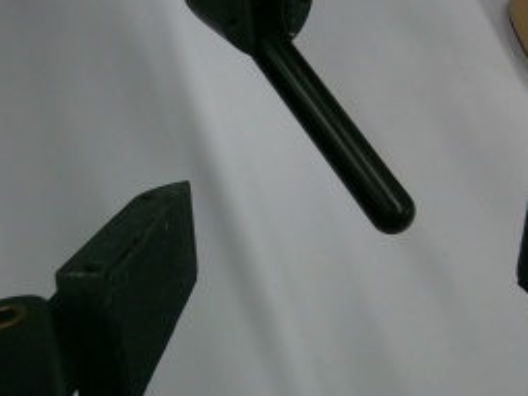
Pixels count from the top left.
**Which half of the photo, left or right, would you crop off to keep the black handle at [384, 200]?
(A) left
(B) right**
(A) left

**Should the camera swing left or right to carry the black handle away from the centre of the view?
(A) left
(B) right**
(A) left

